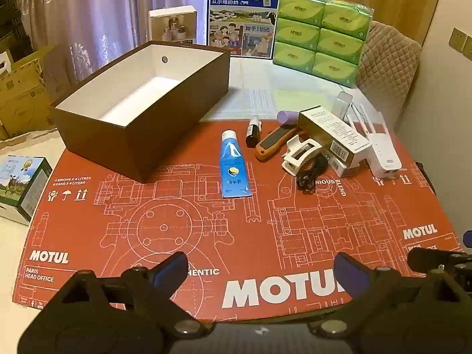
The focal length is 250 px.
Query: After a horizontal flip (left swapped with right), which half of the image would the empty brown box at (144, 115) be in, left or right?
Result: right
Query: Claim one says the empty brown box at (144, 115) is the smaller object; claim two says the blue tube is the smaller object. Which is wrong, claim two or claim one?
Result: claim one
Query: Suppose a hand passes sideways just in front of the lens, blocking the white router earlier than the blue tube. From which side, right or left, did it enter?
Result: right
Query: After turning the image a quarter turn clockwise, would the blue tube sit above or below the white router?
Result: above
